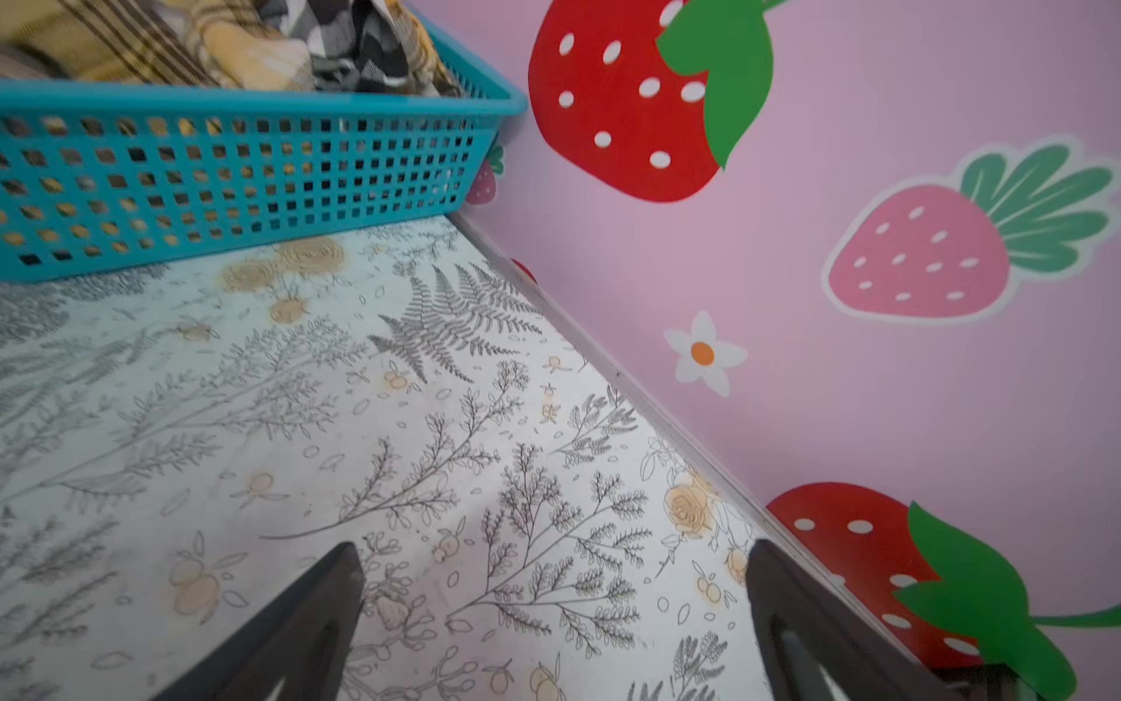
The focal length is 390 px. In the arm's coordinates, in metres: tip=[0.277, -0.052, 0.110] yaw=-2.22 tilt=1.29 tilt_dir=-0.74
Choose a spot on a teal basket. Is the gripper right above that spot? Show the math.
Teal basket: pixel (146, 173)
Spot straight below the gripper: (481, 658)
Offset right in the picture ≈ -0.206 m
Offset up in the picture ≈ 0.174 m
Picture right, in the arm's axes = (cos(yaw), sin(yaw)) = (cos(-2.22), sin(-2.22)) = (-0.605, -0.797)
Picture up, in the arm's axes = (-sin(yaw), cos(yaw)) = (0.797, -0.605)
Move = offset right × picture right + offset up × picture up = -0.206 × (-0.605, -0.797) + 0.174 × (0.797, -0.605) = (0.263, 0.059) m
Goal = tip + move = (0.277, -0.052) + (0.263, 0.059) = (0.540, 0.007) m
Length of the move = √(0.263² + 0.059²) = 0.270 m
Lined up (within 0.02 m)? 0.270 ≥ 0.02, so no
